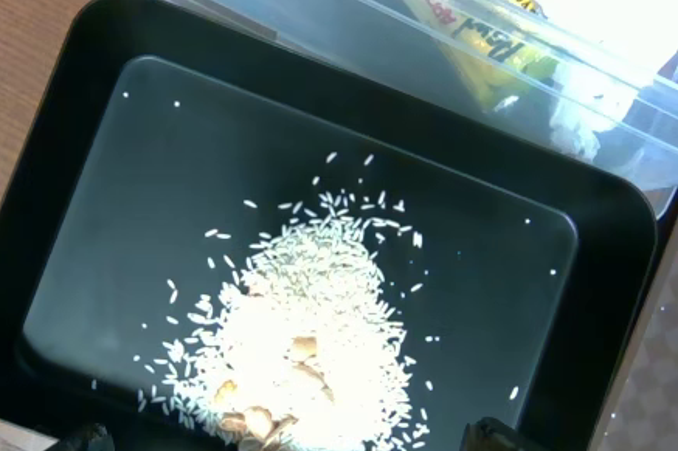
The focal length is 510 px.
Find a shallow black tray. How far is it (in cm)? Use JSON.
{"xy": [141, 169], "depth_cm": 24.6}
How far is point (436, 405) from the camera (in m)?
0.251
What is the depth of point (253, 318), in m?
0.244
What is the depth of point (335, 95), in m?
0.231
